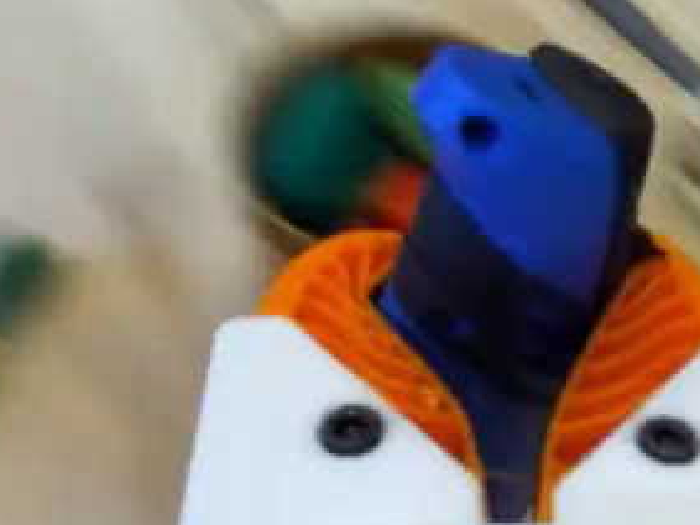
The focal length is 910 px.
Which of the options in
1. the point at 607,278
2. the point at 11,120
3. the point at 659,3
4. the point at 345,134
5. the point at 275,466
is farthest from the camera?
the point at 659,3

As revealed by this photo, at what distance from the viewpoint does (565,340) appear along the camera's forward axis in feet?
0.491

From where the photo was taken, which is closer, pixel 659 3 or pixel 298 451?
pixel 298 451

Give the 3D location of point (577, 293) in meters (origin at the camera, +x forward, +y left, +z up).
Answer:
(0.146, -0.037, -0.005)

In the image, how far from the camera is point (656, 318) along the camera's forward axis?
13.7 centimetres

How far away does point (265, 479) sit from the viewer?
11.2 centimetres

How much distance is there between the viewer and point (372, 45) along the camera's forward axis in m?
0.421

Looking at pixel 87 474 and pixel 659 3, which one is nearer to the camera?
pixel 87 474

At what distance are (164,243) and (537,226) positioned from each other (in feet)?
1.111

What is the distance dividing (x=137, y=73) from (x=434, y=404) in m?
0.437

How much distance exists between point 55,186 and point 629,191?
0.387 metres

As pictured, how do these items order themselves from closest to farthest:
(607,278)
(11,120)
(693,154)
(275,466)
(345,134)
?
(275,466)
(607,278)
(345,134)
(693,154)
(11,120)

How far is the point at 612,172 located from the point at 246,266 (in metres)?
0.329

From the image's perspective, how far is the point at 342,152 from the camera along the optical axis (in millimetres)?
386

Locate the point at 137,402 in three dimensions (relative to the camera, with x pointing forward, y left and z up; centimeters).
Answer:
(41.5, 8.9, -5.9)

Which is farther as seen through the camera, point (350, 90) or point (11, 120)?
point (11, 120)

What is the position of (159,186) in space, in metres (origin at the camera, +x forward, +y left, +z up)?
(0.479, 0.095, 0.039)

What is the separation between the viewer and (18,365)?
424 millimetres

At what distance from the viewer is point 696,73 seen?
532 millimetres

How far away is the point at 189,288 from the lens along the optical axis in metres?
0.447

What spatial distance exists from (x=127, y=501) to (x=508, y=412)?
0.889 feet

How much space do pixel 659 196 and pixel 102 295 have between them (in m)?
0.289

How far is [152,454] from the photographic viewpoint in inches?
15.86
